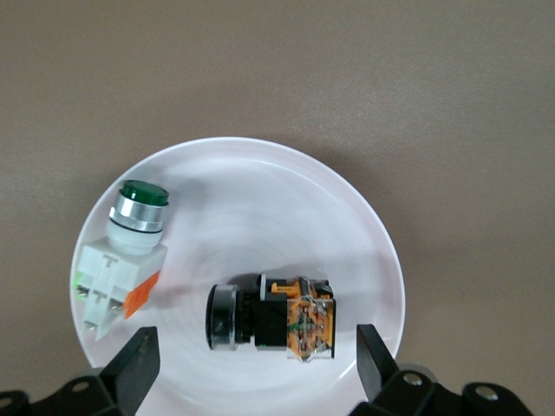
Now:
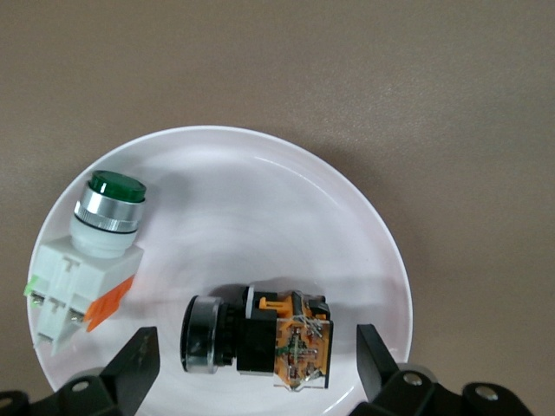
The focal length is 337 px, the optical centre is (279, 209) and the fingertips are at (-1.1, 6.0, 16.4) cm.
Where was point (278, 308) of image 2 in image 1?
[288, 292]
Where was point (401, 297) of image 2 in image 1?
[395, 279]
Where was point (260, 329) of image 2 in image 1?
[273, 310]
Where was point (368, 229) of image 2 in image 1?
[363, 220]
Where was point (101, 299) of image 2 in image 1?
[136, 290]
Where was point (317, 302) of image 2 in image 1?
[322, 285]
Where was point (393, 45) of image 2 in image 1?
[376, 58]
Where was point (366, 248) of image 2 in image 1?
[362, 237]
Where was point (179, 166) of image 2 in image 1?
[196, 173]
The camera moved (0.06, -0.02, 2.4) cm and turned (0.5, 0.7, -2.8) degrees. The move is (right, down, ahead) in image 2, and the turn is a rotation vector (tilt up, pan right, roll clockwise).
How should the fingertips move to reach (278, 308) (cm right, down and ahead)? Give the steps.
Same point in image 1: (288, 292)
Lens distortion: small
Corrected for the turn = (288, 292) rotated by (-0.5, -0.7, 2.8) degrees = (280, 295)
Parallax in y = 295 - 308 = -13 px
Pixels from centre = 295 - 209 = 86 px
Depth = (focal length × move down - pixels from centre × move ahead) / parallax = (337 × (-0.02) - 86 × 2.4) / (-13) = (-6.74 - 206.4) / (-13) = -213.14 / (-13) = 16.4 cm
Right of the camera = (x - centre x) × depth / focal length = (278 - 279) × 16.4 / 337 = 0.0 cm
Down from the camera = (y - centre y) × depth / focal length = (308 - 209) × 16.4 / 337 = 4.8 cm
Offset = (right, down, depth) - fingertips = (0.0, 4.8, 16.4) - (-1.1, 6.0, 16.4) = (1.1, -1.2, 0.0) cm
Between the fingers? maybe
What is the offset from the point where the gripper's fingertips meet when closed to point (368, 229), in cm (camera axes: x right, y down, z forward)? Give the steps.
Same point in image 1: (363, 220)
Lens distortion: small, but the parallax is too slight for a reliable depth
Depth by eye ≈ 15.6 cm
Right of the camera = (x - centre x) × depth / focal length = (368 - 279) × 15.6 / 337 = 4.1 cm
Down from the camera = (y - centre y) × depth / focal length = (229 - 209) × 15.6 / 337 = 0.9 cm
Offset = (right, down, depth) - fingertips = (4.1, 0.9, 15.6) - (-1.1, 6.0, 16.4) = (5.2, -5.1, -0.8) cm
Between the fingers? no
